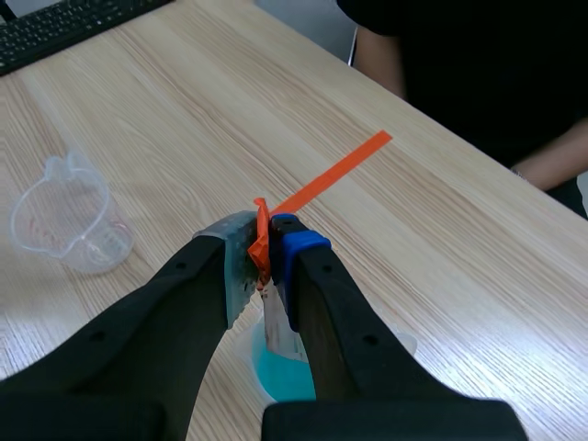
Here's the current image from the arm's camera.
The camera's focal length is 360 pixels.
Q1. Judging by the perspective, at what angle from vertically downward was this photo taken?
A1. 29°

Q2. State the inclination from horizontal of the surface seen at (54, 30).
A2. 2°

